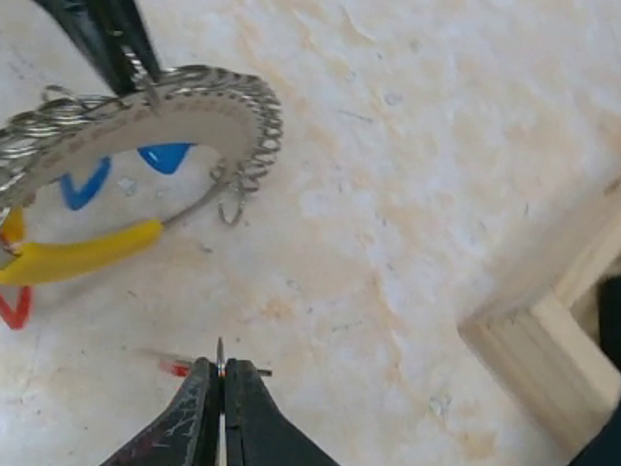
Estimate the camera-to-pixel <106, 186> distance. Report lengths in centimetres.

26.7 centimetres

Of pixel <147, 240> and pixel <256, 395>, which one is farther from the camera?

pixel <147, 240>

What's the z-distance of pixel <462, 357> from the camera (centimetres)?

30.6 centimetres

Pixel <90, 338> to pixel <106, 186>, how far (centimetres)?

6.5 centimetres

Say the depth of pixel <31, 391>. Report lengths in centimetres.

23.0 centimetres

